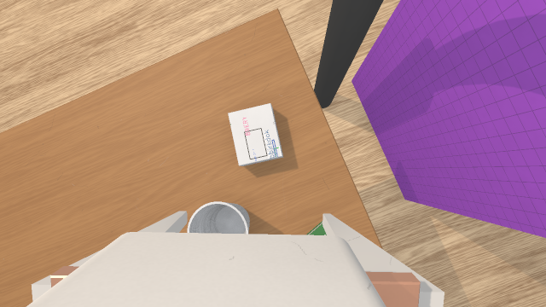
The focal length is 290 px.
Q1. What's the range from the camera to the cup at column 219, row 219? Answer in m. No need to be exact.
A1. 0.47 meters

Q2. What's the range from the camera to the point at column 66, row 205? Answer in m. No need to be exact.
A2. 0.49 meters

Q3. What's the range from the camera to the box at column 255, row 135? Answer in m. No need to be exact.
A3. 0.44 meters

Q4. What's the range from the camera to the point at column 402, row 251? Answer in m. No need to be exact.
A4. 1.22 meters

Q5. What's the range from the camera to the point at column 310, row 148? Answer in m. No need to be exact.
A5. 0.46 meters

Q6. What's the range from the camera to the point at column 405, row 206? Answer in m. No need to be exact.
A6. 1.23 meters

